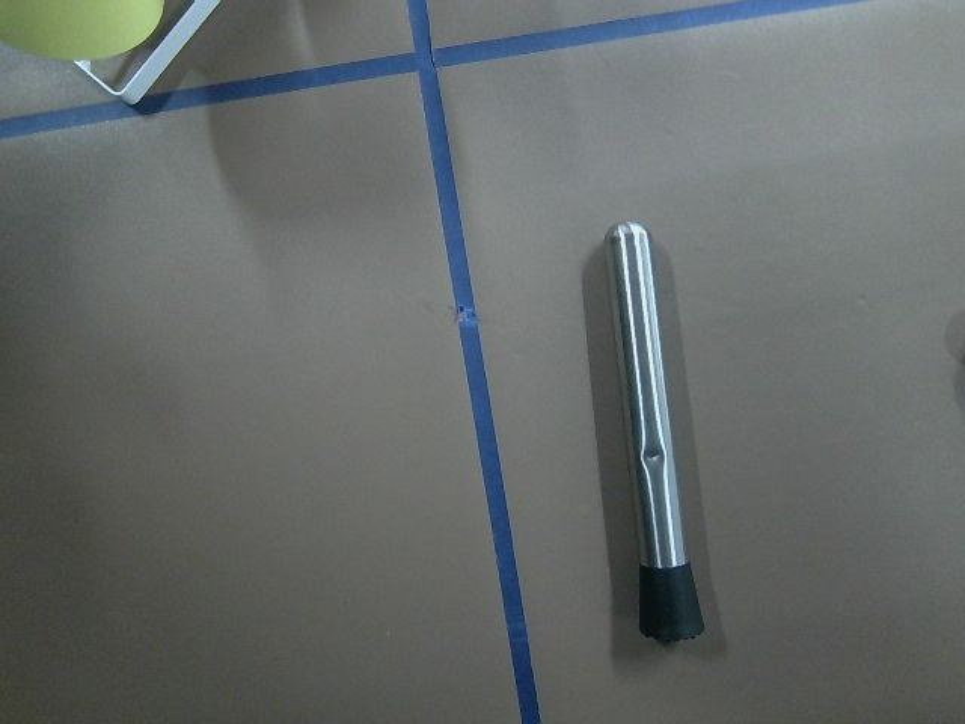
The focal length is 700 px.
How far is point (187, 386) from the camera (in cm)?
36.5
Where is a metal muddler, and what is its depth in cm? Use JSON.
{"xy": [671, 617], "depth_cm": 34.4}
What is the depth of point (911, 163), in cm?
36.7
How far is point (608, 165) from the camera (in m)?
0.366
